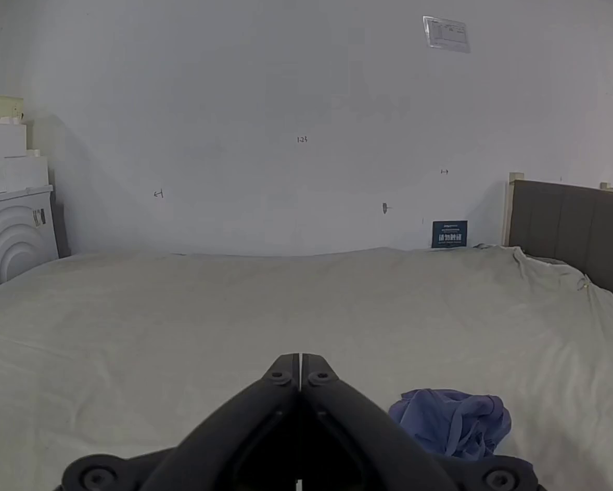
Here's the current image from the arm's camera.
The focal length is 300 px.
Input: Tell me if pixel (79, 322) is nearer to the camera than 23 centimetres.
Output: no
Input: Of the two, pixel (368, 178) and pixel (145, 399), which is closest to the camera?
Output: pixel (145, 399)
Input: what is distance between pixel (225, 397) and pixel (368, 178)
I need it in cm. Digits only.
Output: 99
Input: Relative to the camera, is pixel (225, 397) farther off than pixel (179, 185)?
Output: no
Input: Along the viewing direction, how far away is pixel (165, 159)? I need it in cm. Digits only.
Output: 115
Input: Checking: how far is pixel (428, 260) from my camera right now? I need it in cm. Digits only.
Output: 102
